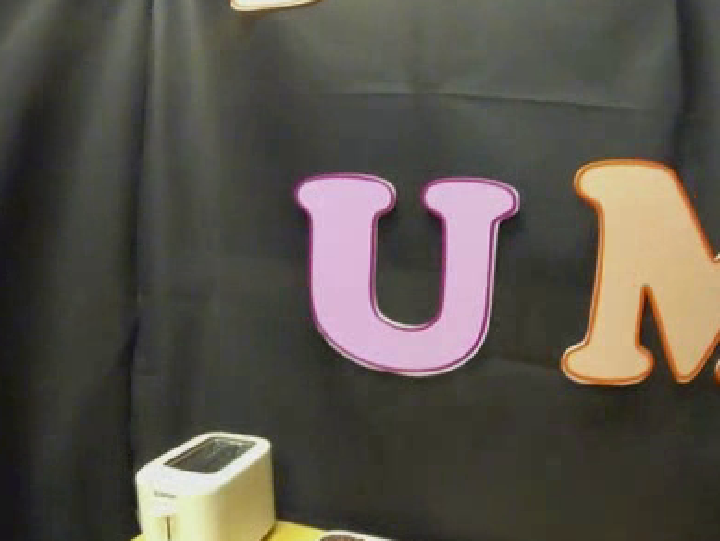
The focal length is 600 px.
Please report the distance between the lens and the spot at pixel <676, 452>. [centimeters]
69 centimeters

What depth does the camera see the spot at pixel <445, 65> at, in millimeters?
801 millimeters

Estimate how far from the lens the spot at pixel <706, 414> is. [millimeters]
673 millimeters

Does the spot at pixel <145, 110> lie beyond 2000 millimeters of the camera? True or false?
false

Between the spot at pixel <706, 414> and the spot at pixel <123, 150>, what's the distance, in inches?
40 inches

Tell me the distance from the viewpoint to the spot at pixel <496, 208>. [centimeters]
76 centimeters

